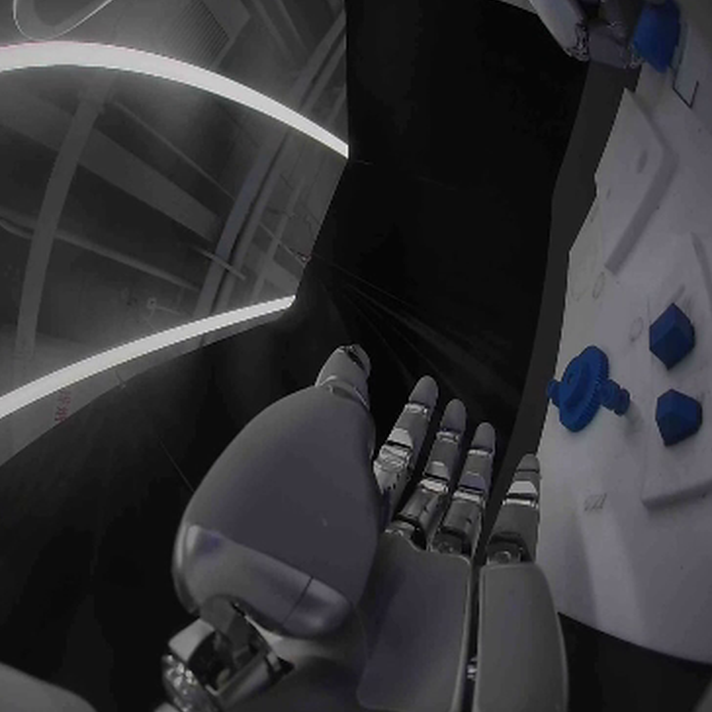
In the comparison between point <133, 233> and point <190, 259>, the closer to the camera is point <133, 233>.
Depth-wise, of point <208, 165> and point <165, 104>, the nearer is point <165, 104>.
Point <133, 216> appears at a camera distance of 1.51 m.
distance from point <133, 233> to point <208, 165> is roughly 0.82 m
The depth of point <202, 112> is 1.74 m.
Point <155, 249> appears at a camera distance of 1.74 m.
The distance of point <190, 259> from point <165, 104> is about 1.12 m.
